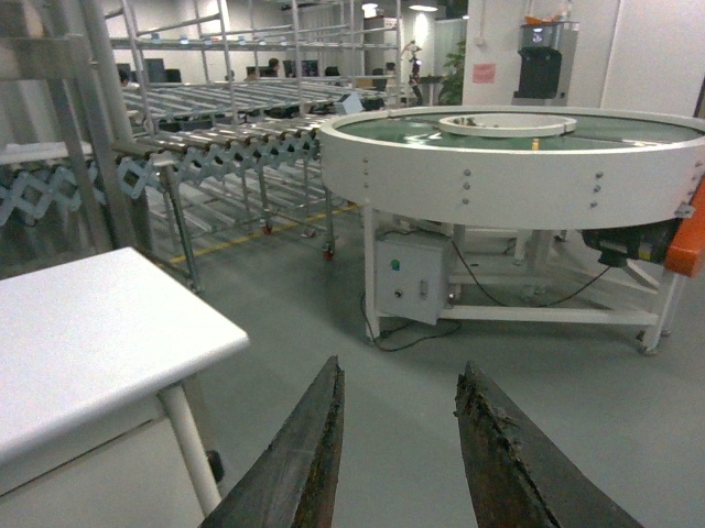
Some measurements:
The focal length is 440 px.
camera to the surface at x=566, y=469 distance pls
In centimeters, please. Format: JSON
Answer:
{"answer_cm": 6.8}
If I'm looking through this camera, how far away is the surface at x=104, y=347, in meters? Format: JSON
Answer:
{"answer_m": 0.584}
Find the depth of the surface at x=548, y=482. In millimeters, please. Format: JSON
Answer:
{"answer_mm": 65}
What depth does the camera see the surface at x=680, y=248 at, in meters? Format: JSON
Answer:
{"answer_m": 1.460}
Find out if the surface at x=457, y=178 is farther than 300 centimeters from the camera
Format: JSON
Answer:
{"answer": false}
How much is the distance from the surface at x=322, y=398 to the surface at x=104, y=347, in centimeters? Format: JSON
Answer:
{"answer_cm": 60.7}
